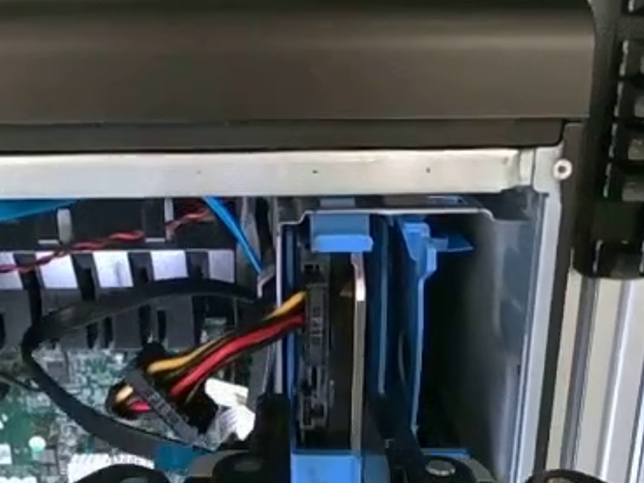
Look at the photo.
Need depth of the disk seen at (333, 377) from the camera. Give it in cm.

approx. 20.7 cm

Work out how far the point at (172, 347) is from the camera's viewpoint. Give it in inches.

approx. 10.4 in

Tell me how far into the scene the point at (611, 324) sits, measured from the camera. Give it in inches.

approx. 15.2 in

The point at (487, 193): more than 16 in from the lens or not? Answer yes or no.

no

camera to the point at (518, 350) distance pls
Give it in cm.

approx. 20.8 cm

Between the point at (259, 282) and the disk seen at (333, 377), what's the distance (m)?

approx. 0.041 m

